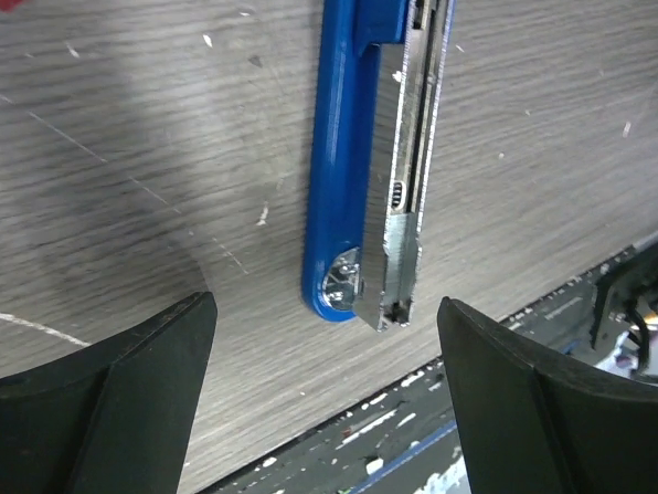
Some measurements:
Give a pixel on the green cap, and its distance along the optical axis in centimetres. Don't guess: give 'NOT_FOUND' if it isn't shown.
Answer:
NOT_FOUND
